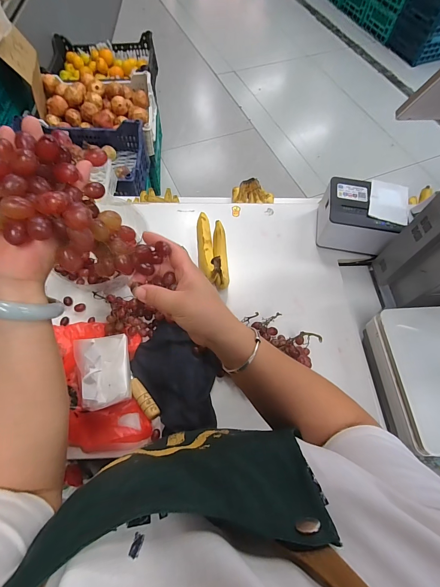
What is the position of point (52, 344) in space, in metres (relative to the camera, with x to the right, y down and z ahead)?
(-0.142, 0.043, 0.251)

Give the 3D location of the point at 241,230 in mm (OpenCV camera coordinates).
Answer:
(56, -168, 786)

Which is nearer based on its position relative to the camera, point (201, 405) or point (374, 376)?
point (201, 405)

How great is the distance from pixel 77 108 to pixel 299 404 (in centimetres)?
155.9

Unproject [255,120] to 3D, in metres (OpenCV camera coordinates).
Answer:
(0.272, -1.316, 2.251)

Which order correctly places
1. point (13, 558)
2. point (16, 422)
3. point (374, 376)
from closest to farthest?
point (13, 558), point (16, 422), point (374, 376)

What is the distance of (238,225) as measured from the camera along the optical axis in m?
0.79

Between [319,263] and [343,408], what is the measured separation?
0.47 m

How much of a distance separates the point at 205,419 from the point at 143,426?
0.11m

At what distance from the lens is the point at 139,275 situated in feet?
1.12

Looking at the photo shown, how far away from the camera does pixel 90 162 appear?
261 mm

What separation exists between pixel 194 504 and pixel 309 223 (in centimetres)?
71.7

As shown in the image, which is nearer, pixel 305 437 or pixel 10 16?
pixel 305 437

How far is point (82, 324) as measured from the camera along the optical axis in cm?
60.3

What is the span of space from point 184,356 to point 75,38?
8.404ft

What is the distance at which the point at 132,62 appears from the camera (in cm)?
158.1

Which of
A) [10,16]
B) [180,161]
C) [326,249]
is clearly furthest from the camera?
[180,161]

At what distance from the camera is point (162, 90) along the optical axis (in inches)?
94.39

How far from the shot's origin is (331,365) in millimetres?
624

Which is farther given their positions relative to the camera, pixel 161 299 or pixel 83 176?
pixel 161 299

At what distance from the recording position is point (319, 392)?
33.6cm

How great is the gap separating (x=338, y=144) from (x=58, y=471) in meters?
2.38

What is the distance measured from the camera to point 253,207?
0.82 m
